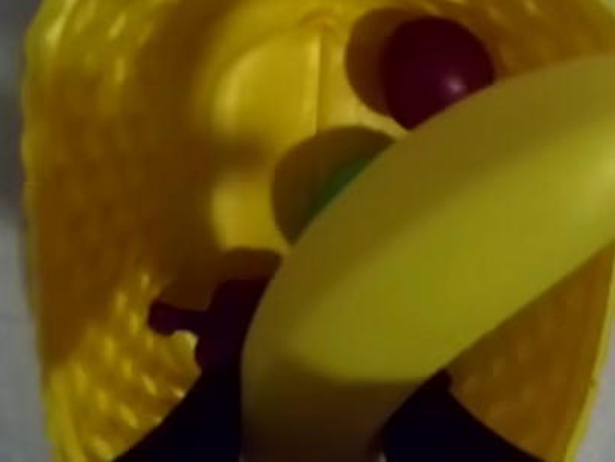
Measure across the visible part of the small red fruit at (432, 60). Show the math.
Physical size: about 4.3 cm
Edge pixels: (381, 90), (475, 36)
Apparent size = sqrt((475 - 381)^2 + (90 - 36)^2) = 108 px
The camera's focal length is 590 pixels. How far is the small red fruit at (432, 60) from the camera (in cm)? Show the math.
Depth = focal length * physical size / apparent size = 590 * 4.3 / 108 = 23.5 cm
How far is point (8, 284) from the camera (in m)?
0.260
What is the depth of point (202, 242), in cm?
25.0
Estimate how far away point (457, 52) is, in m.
0.217
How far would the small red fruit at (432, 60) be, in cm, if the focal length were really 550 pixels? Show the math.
Depth = focal length * physical size / apparent size = 550 * 4.3 / 108 = 21.9 cm
